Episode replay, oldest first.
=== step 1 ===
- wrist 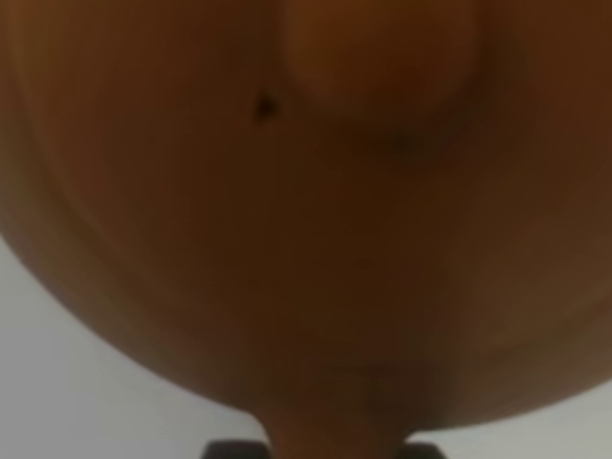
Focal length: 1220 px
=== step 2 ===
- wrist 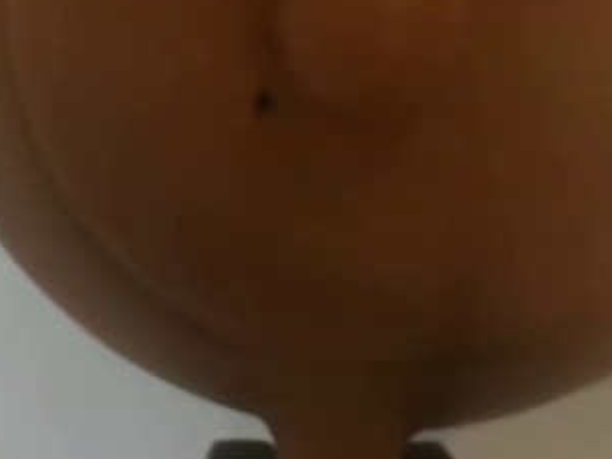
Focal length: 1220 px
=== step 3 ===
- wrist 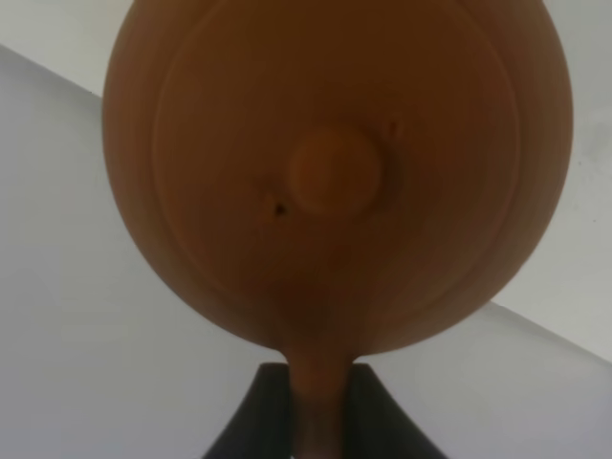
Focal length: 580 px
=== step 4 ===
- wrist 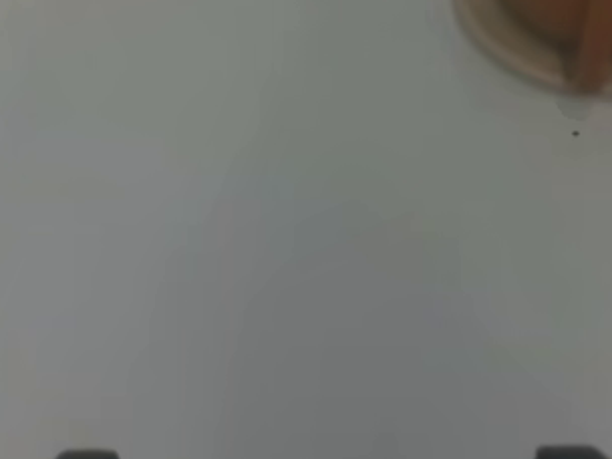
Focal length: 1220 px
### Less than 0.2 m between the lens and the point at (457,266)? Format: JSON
{"answer": false}

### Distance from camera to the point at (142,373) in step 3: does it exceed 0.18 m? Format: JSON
{"answer": true}

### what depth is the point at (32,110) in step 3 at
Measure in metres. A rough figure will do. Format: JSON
{"answer_m": 0.25}

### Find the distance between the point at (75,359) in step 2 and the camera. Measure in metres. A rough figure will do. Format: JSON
{"answer_m": 0.24}

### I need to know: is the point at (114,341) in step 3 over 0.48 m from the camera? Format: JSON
{"answer": false}

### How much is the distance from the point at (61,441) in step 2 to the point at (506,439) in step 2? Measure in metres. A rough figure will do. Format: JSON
{"answer_m": 0.09}

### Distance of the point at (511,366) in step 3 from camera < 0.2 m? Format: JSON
{"answer": false}

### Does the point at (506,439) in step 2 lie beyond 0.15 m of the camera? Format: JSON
{"answer": true}

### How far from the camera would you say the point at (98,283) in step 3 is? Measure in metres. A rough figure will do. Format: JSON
{"answer_m": 0.29}

